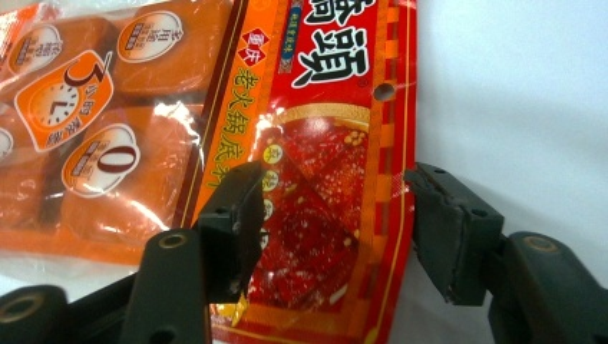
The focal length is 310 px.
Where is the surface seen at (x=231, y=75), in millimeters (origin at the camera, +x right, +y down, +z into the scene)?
(-33, -44, 143)

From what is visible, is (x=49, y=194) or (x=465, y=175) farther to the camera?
(x=49, y=194)

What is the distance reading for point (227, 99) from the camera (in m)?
0.138

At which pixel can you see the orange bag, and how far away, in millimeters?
[92,144], 140 millimeters

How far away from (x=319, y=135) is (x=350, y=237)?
0.043 meters

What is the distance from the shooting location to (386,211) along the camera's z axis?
0.097 meters

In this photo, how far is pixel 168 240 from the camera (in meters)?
0.069

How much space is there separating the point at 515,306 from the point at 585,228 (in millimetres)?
66

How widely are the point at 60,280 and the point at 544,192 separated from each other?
0.687ft

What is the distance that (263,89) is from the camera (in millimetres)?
138

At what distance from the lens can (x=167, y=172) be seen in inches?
5.01

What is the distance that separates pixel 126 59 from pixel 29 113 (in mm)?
57

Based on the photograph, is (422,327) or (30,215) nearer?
(422,327)

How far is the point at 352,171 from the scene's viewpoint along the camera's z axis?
4.31 inches

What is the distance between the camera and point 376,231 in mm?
95

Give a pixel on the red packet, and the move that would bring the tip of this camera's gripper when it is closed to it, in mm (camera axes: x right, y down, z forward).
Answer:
(326, 172), offset (-1, -6, 1)

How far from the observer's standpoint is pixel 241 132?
132mm

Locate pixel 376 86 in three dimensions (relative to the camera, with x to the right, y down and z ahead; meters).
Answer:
(0.028, -0.033, 0.121)

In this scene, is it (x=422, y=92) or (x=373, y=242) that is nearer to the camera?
(x=373, y=242)
